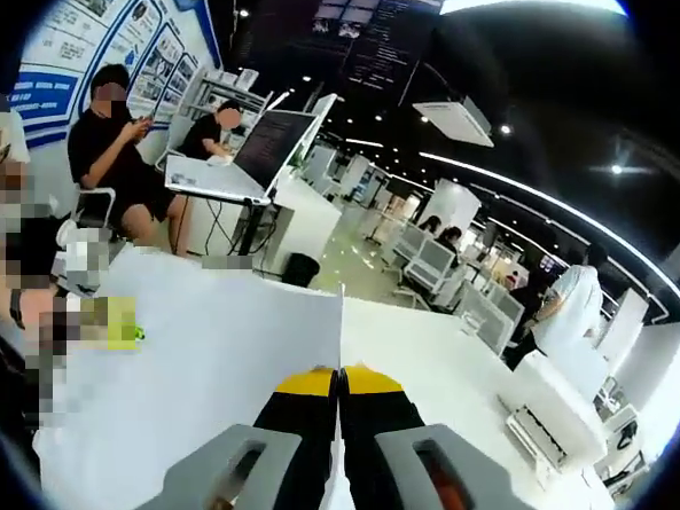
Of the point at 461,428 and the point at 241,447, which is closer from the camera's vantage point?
the point at 241,447

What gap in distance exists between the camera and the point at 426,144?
177.84 inches

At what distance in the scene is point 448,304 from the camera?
344.5 cm

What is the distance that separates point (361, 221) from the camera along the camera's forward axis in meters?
5.129

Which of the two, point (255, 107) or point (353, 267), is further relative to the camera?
point (255, 107)

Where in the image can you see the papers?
(200, 370)

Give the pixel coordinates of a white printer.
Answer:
(562,399)

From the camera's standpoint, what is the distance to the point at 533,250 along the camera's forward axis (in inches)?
87.73

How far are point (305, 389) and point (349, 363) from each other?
1.160ft

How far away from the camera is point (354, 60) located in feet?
1.527

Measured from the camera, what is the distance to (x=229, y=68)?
3413 millimetres

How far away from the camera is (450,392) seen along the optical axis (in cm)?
43.2

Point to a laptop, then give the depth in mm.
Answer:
(274, 147), 580 mm

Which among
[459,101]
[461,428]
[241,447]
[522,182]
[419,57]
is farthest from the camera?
[522,182]

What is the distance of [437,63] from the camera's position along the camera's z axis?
6.331 ft

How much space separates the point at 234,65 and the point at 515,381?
5.737 m

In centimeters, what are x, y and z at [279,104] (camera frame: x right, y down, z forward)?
(-128.9, -322.5, 435.1)

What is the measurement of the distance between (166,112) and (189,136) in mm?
1606

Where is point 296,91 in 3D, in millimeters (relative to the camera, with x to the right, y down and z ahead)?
(-918, -3509, 4253)

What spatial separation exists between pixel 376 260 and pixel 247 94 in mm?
3941
